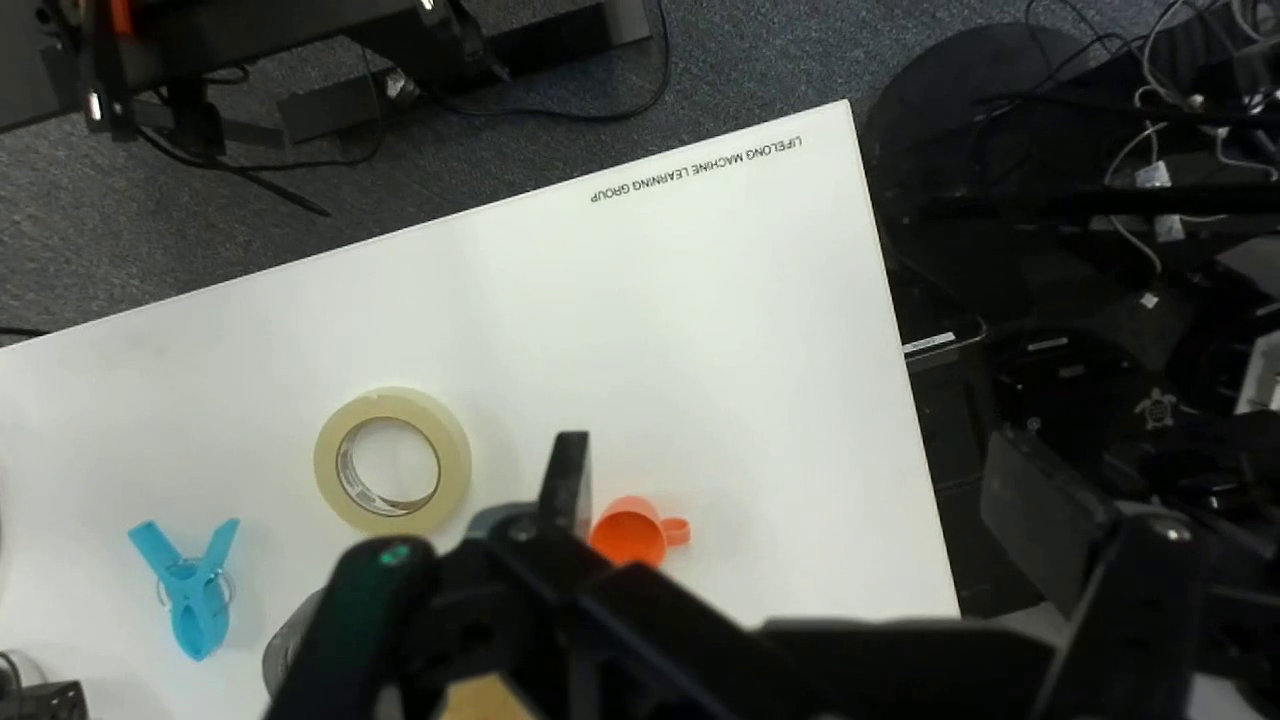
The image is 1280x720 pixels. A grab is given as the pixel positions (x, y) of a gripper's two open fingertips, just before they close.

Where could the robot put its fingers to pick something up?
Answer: [[331, 399], [372, 434]]

